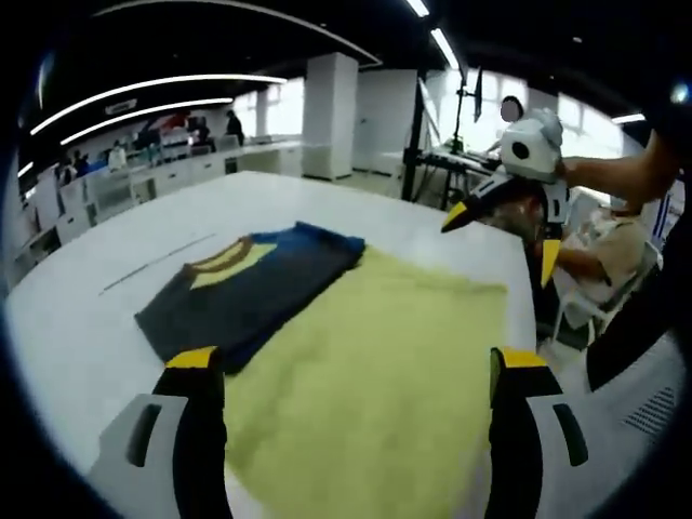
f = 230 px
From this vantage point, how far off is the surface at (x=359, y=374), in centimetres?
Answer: 18.3 cm or so.
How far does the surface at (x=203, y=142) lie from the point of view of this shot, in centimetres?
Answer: That's 322.8 cm.
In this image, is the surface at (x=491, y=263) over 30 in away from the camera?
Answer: no
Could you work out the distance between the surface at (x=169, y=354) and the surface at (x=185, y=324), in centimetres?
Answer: Roughly 4.4 cm.
